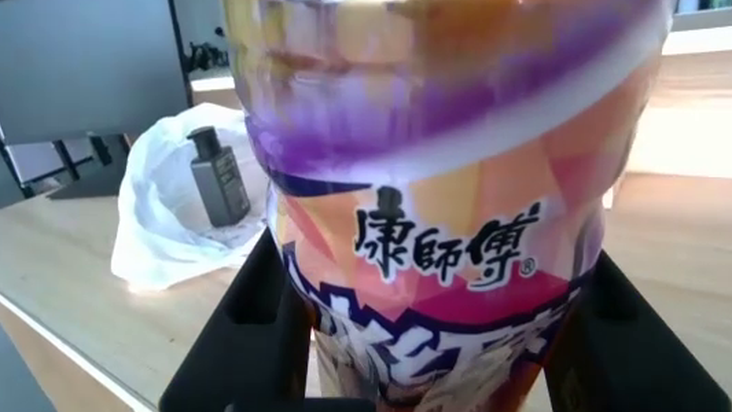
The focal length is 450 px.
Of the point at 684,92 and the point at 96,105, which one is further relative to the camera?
the point at 96,105

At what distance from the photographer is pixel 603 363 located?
73 millimetres

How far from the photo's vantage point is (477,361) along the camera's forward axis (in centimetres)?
7.9

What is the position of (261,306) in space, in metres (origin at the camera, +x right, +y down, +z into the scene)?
(-0.021, 0.020, 0.091)

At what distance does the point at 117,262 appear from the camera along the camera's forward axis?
55.6cm

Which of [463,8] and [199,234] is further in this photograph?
[199,234]

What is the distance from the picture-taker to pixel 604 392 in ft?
0.231

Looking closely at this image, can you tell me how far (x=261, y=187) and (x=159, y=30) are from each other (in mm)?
387

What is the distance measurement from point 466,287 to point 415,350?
16mm

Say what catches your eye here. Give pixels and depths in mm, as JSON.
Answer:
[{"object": "bottle", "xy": [456, 192], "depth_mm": 62}]

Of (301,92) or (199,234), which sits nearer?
(301,92)

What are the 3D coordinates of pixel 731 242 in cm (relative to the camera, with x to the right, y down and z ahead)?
(32.2, 3.2, 38.7)

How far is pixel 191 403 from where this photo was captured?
7.0 centimetres

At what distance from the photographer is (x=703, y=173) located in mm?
488

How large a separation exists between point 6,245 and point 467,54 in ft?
3.054

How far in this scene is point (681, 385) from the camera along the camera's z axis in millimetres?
68

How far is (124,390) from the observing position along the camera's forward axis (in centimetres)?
38.0
